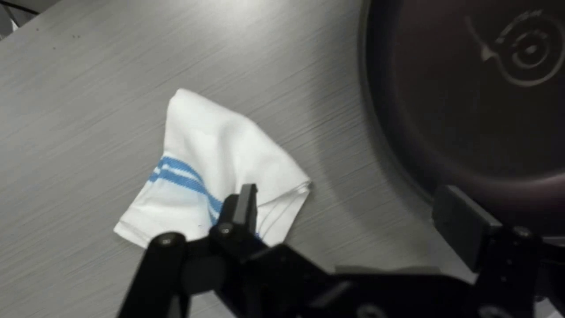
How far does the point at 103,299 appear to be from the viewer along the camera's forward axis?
0.353m

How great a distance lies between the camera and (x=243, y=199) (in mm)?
138

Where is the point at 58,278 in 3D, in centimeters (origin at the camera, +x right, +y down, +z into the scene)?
(-24.5, 12.9, 35.1)

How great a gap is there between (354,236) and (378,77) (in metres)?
0.152

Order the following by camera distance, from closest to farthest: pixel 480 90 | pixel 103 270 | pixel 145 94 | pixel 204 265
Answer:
pixel 204 265 < pixel 480 90 < pixel 145 94 < pixel 103 270

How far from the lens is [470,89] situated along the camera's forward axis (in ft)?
0.912

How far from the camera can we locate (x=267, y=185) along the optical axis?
30.2cm

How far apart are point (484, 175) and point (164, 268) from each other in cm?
29.1

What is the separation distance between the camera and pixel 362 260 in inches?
12.71

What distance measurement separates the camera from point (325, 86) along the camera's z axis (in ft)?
0.973

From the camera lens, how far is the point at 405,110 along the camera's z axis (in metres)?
0.283

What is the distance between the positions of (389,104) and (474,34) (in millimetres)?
88

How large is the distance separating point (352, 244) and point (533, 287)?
0.790 feet

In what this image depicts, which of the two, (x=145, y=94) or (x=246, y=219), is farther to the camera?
(x=145, y=94)

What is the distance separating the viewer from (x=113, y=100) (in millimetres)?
312

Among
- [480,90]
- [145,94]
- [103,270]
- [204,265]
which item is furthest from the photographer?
[103,270]

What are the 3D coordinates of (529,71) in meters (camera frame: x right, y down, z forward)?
(0.205, -0.074, 0.272)

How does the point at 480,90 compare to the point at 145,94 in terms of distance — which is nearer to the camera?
the point at 480,90

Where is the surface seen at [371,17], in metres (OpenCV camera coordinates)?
(0.067, -0.110, 0.251)

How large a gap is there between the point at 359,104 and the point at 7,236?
38.9 cm

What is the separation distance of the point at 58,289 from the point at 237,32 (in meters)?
0.334

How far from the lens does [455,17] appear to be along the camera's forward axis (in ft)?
0.877

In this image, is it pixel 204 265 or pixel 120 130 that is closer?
pixel 204 265
